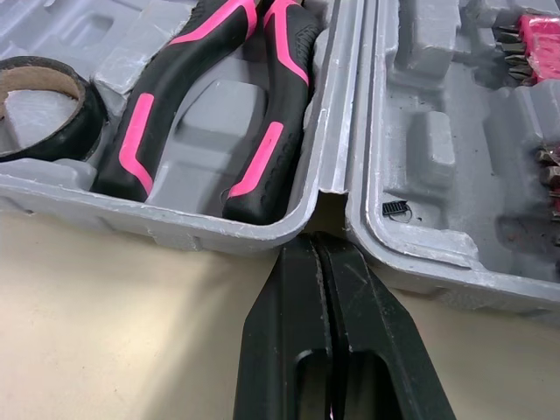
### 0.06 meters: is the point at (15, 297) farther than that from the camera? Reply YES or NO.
YES

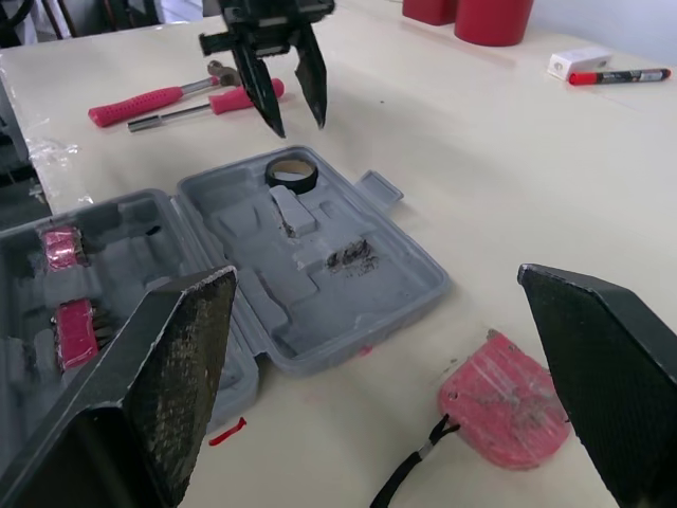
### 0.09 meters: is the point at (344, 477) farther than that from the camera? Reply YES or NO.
YES

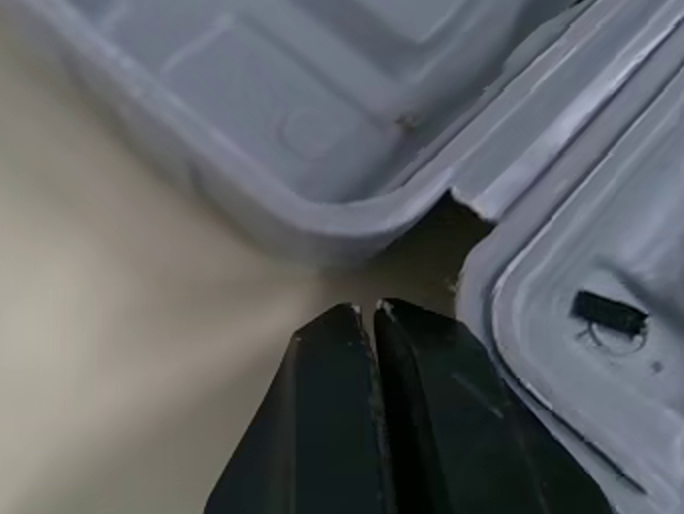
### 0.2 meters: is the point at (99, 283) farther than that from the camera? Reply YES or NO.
NO

